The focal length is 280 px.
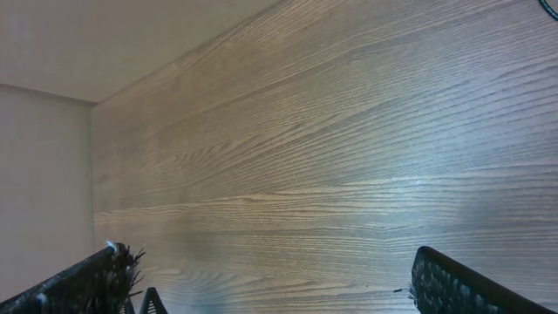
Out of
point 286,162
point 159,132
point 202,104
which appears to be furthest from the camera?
point 159,132

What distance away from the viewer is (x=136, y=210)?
2.703 feet

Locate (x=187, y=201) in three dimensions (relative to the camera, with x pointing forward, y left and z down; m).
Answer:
(0.698, 0.221, 0.115)

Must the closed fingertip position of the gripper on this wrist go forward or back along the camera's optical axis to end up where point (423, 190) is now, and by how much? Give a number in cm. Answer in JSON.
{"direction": "forward", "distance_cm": 31.4}

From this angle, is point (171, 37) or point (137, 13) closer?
point (137, 13)

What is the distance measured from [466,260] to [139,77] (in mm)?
888

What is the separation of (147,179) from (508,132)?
79.9 cm

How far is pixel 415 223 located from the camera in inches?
16.21

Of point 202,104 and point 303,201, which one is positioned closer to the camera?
point 303,201

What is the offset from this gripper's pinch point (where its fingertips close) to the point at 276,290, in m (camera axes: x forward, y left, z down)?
(0.446, -0.001, 0.223)

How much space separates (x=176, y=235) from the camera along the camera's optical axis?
71.4cm

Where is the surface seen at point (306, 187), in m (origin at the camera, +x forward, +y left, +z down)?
(0.515, -0.055, 0.057)

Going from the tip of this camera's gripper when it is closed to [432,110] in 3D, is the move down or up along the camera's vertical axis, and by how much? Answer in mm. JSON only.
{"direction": "up", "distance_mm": 100}

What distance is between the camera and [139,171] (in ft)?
2.698

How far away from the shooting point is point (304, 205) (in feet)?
1.693

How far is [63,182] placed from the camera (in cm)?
93.4

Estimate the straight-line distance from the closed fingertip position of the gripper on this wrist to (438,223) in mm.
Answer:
383

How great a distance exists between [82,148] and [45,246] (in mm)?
331

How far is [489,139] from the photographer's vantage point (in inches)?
14.47

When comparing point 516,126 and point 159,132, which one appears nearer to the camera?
point 516,126

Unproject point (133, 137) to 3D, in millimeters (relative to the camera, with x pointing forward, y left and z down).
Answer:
(850, 430, -55)

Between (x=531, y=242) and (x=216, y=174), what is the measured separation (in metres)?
0.543

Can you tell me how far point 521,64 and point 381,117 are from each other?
7.08 inches

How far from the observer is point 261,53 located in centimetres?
59.1

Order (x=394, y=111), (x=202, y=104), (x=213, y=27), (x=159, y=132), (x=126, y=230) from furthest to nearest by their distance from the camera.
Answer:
1. (x=126, y=230)
2. (x=159, y=132)
3. (x=202, y=104)
4. (x=213, y=27)
5. (x=394, y=111)

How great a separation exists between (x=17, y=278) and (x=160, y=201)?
1.635 ft

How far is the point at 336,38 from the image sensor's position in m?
0.496
